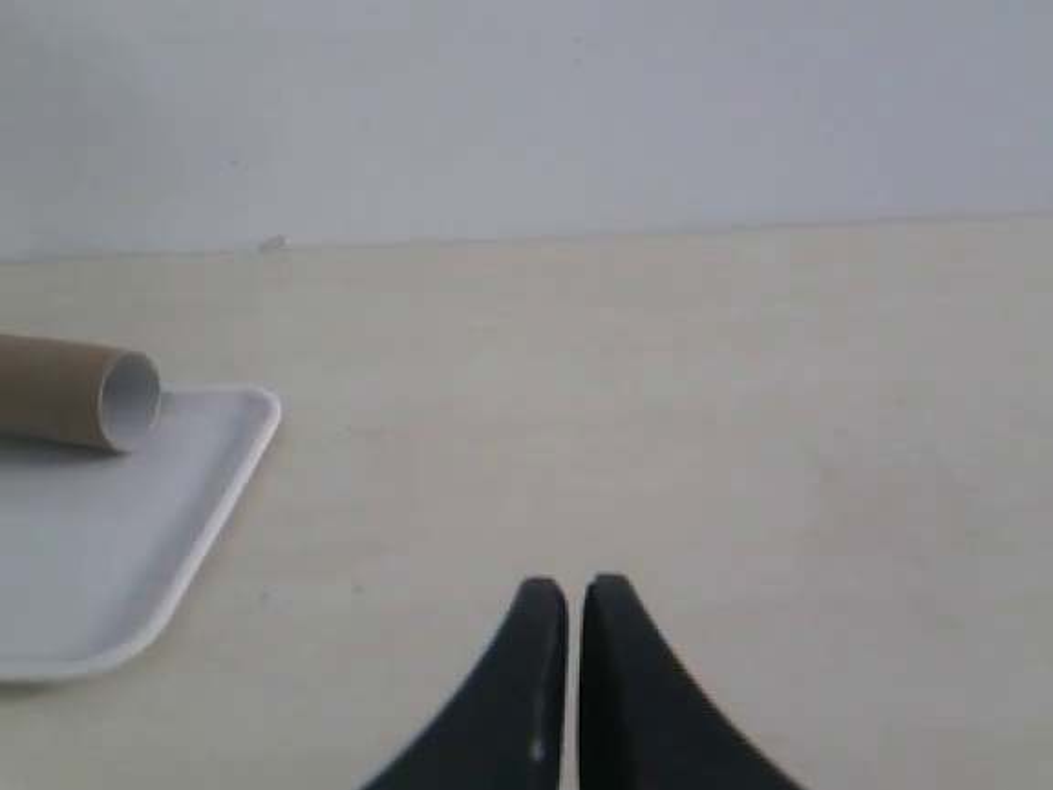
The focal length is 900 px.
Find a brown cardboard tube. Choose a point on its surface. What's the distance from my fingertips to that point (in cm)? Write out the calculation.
Where the fingertips would meet: at (578, 641), depth ≈ 12.0 cm
Brown cardboard tube: at (66, 392), depth ≈ 44.8 cm
Ahead = object depth − fingertip depth = 44.8 − 12.0 = 32.8 cm
Right of the fingertips ≈ -25.3 cm
Down from the fingertips ≈ -3.7 cm
Distance = √(ahead² + right² + down²) = √(32.8² + (-25.3)² + (-3.7)²) = 41.6 cm
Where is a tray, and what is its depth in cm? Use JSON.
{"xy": [106, 534], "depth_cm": 41.9}
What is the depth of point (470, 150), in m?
0.657
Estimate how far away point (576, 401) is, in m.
0.503
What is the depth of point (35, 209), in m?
0.677
